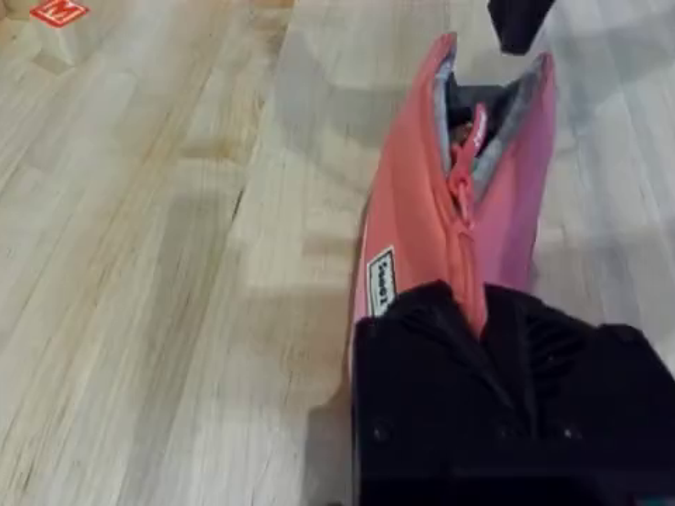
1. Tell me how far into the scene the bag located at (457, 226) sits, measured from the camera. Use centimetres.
Roughly 20.4cm.
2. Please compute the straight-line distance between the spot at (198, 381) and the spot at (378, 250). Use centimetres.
About 11.0cm apart.
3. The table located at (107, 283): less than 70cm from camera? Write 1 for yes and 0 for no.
1
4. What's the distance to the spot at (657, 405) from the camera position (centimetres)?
Somewhere near 11.2cm.
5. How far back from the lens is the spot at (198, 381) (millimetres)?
254mm, roughly.
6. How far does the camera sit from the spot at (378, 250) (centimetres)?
It's about 24.2cm away.
